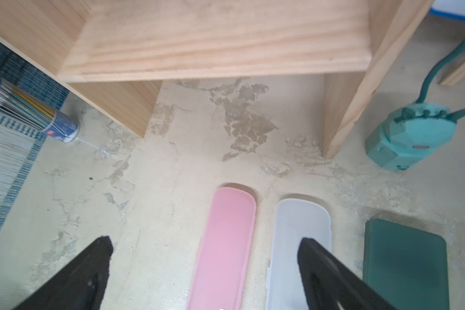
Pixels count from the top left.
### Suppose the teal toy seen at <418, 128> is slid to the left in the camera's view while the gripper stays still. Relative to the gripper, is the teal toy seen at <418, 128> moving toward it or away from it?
Toward it

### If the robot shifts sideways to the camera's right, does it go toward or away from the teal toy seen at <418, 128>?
Toward

